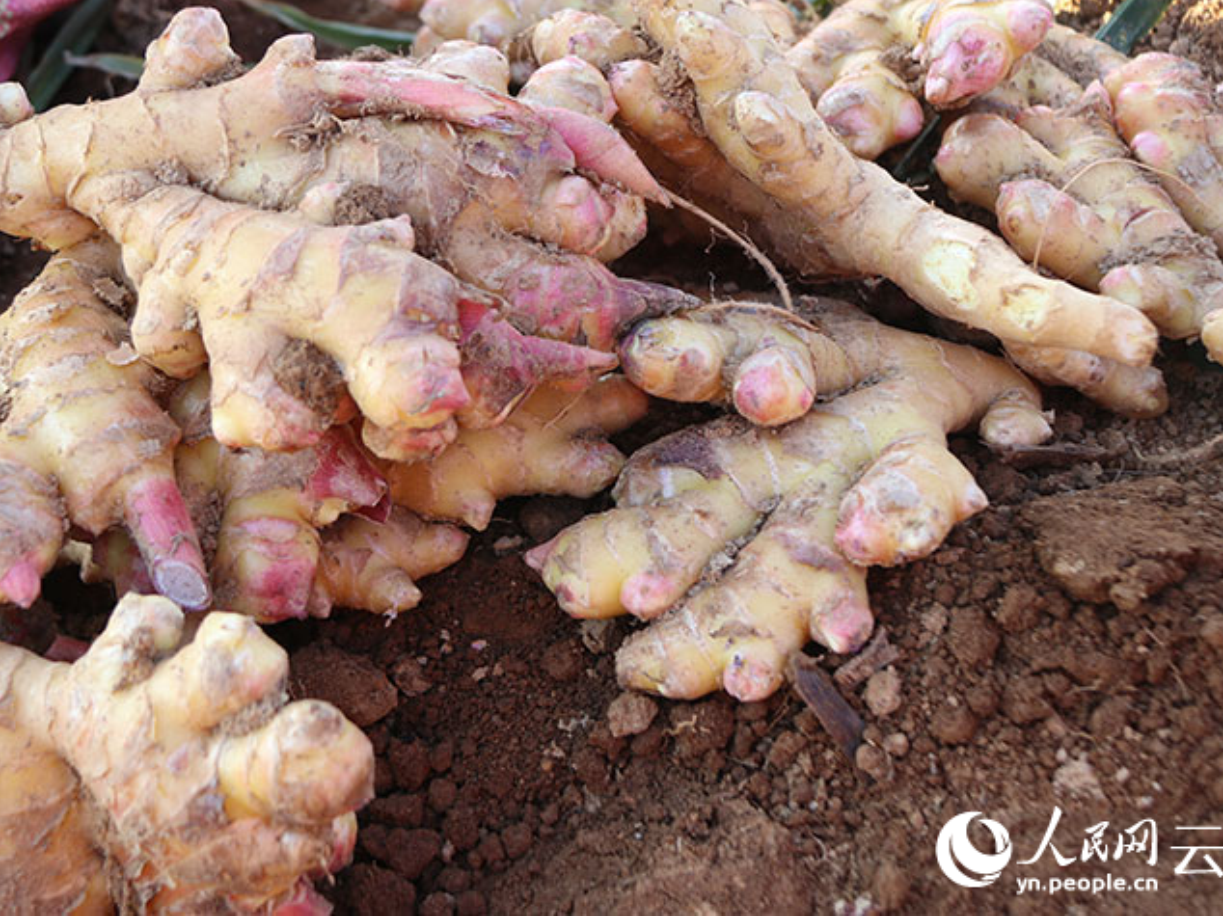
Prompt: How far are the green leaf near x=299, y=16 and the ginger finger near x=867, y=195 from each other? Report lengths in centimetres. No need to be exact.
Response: 26 centimetres

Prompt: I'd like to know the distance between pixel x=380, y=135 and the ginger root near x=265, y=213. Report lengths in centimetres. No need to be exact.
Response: 4 centimetres

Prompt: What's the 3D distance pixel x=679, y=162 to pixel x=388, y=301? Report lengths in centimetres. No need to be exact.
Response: 14 centimetres

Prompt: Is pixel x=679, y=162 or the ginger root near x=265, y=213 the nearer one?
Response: the ginger root near x=265, y=213

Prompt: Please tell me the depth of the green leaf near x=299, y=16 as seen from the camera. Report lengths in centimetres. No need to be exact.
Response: 62 centimetres

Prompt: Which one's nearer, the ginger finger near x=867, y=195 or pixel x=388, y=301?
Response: pixel x=388, y=301

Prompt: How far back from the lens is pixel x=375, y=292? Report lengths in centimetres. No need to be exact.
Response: 36 centimetres

